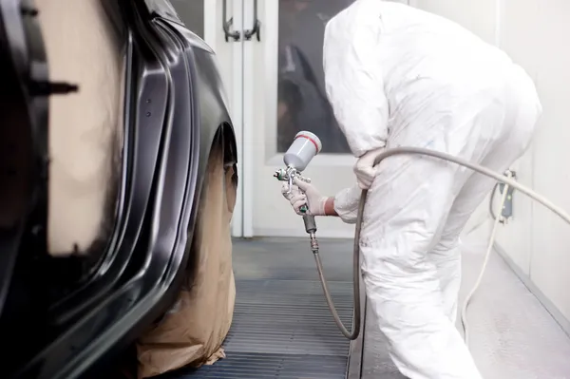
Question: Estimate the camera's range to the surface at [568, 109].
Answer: About 2.79 metres.

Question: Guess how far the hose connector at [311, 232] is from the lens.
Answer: 2.57 metres or so.

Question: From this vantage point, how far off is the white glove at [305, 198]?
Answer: It's about 2.55 metres away.

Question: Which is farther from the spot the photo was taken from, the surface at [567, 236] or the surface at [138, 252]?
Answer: The surface at [567, 236], by depth.

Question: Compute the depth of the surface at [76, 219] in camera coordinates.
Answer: 2.02 metres.

